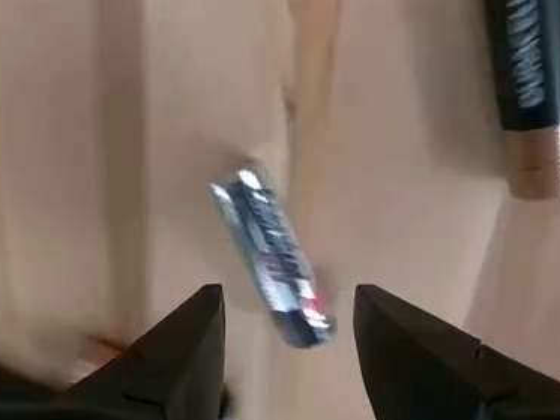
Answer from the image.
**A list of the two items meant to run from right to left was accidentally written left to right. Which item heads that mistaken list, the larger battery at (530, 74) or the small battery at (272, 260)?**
The small battery

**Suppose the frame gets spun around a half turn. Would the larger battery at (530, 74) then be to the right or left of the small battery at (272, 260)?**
Left

